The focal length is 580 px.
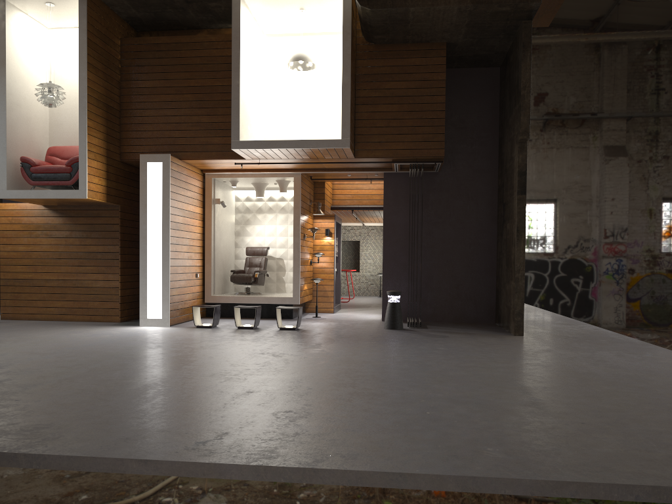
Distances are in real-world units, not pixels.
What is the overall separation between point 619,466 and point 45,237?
10.8 meters

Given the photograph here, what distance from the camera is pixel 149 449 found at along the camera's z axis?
3588 millimetres

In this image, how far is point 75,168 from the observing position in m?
10.0

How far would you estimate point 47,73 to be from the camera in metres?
11.1

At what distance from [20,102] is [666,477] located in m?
11.1

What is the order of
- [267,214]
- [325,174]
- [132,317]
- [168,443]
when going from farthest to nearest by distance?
[267,214], [325,174], [132,317], [168,443]

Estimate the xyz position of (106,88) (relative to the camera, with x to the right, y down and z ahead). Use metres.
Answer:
(-4.11, -3.46, 10.42)

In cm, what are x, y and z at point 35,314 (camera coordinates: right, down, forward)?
(-582, 65, 1125)

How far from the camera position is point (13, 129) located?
10.1 m

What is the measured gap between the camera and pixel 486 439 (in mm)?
3880

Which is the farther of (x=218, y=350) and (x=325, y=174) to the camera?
(x=325, y=174)

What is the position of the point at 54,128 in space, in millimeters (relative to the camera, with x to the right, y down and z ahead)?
(-5395, -2912, 11126)

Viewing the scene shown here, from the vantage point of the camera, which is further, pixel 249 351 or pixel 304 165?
pixel 304 165

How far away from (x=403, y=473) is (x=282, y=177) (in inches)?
368

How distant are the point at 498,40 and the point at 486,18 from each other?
38.7 inches

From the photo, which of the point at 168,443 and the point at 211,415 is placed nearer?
the point at 168,443

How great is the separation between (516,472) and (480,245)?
875 cm

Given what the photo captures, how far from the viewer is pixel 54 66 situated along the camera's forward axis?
437 inches

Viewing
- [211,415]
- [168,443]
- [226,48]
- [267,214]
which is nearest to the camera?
[168,443]

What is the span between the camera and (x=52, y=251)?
11198 mm

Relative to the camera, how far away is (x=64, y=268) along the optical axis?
11.1 metres

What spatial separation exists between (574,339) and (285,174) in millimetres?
6317

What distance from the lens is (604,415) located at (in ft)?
14.9
